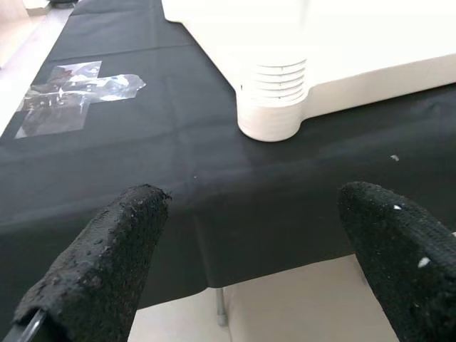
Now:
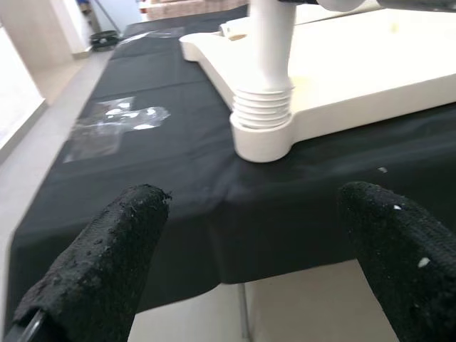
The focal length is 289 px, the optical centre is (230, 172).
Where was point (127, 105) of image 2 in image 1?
[94, 70]
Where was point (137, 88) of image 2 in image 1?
[104, 51]
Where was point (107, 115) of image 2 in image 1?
[69, 81]
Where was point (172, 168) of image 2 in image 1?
[155, 149]
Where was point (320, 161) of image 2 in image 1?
[333, 144]
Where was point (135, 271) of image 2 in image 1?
on the gripper
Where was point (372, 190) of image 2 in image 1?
on the gripper
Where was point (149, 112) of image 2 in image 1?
[120, 81]
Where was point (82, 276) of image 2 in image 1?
on the gripper
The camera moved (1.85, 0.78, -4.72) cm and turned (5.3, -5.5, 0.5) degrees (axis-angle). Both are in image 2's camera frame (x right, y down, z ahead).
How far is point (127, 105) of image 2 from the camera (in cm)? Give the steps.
Same point in image 1: (94, 70)
Lens distortion: small
Corrected for the turn = (94, 70) rotated by (-5.3, 5.5, -0.5) degrees = (129, 103)
Disparity in x = 129 - 127 = 2 px, too small to triangulate
Depth by eye ~ 40.8 cm
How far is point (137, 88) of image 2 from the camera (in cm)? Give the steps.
Same point in image 1: (104, 51)
Lens distortion: small
Corrected for the turn = (104, 51) rotated by (-5.3, 5.5, -0.5) degrees = (138, 86)
Disparity in y = 86 - 88 = -2 px, too small to triangulate
Depth by eye ~ 45.6 cm
